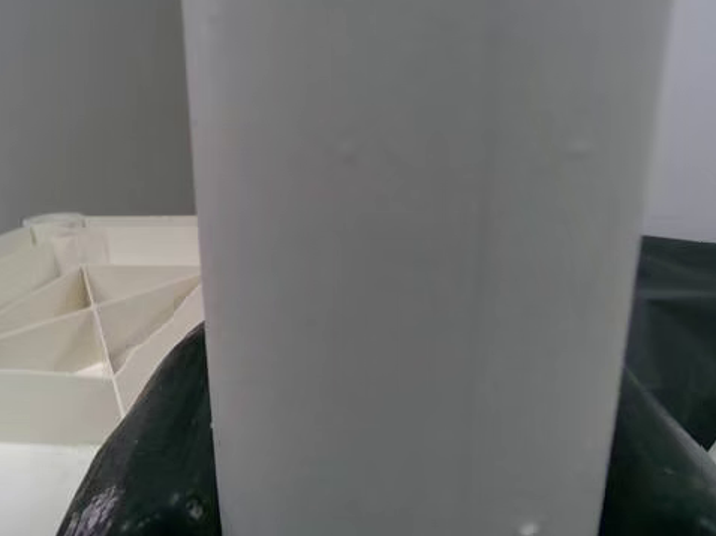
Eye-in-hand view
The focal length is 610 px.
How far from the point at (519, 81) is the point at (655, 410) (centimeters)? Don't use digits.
Four centimetres.

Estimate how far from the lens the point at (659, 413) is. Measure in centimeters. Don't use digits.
Seven centimetres.

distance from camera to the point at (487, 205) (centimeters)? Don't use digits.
Six centimetres.

